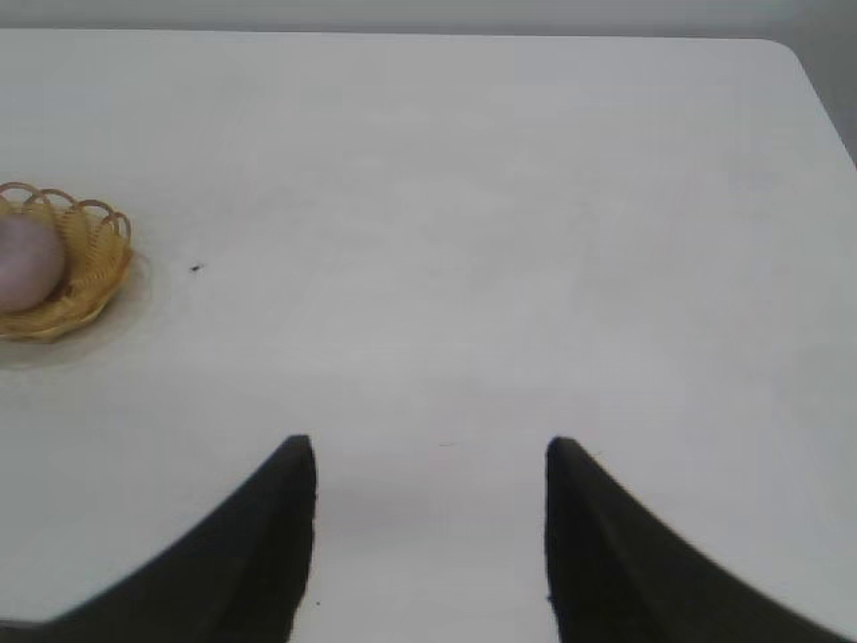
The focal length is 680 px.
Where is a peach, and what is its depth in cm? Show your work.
Pixel: (27, 263)
Edges: (32, 217), (32, 306)
Size in the image = 306 - 217 = 89 px
Real size: about 5.4 cm
Depth = focal length * real size / size in the image = 680 * 5.4 / 89 = 41.3 cm
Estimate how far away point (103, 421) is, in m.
0.376
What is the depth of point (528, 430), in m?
0.369
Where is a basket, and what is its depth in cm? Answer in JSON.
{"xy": [87, 268], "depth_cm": 41.2}
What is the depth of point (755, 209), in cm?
47.7
